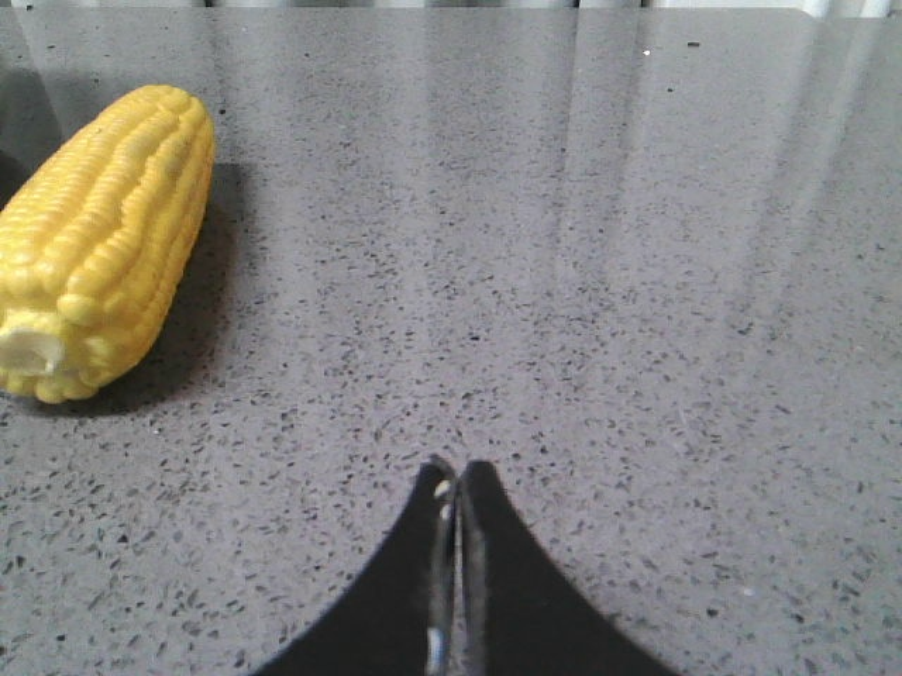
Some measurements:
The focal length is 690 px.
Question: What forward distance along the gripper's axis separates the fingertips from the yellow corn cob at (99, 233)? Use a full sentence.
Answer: Projected onto the approach axis, the distance from the fingertips to the yellow corn cob at (99, 233) comes to 0.077 m.

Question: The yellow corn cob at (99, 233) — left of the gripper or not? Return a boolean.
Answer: true

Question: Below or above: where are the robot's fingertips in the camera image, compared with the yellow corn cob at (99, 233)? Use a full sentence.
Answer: The robot's fingertips appear below the yellow corn cob at (99, 233) in the camera image.

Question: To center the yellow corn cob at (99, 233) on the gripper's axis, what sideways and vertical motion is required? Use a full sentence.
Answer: To line the gripper up with the yellow corn cob at (99, 233) in its own frame, it should move 0.091 m to the left and 0.030 m up.

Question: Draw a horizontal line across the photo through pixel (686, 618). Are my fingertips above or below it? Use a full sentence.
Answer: The fingertips appear above pixel (686, 618) in the photo.

